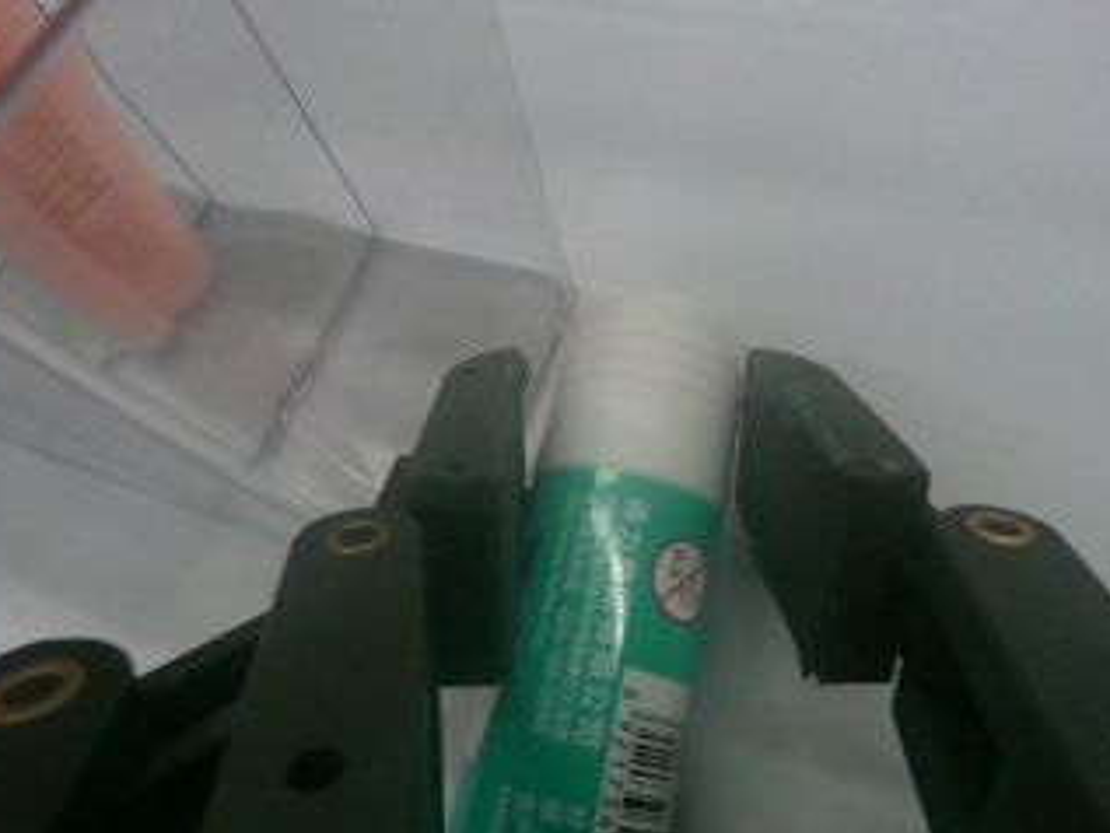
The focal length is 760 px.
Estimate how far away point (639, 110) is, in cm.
15.0
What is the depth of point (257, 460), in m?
0.11
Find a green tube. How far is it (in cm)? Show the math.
Location: (611, 596)
Edge pixels: (531, 563), (704, 593)
Size in the image = √((704 − 531)² + (593 − 563)²) = 176 px
True size ≈ 1.9 cm
Distance from the camera = focal length × true size / size in the image = 760 × 1.9 / 176 = 8.2 cm
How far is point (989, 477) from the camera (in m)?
0.11
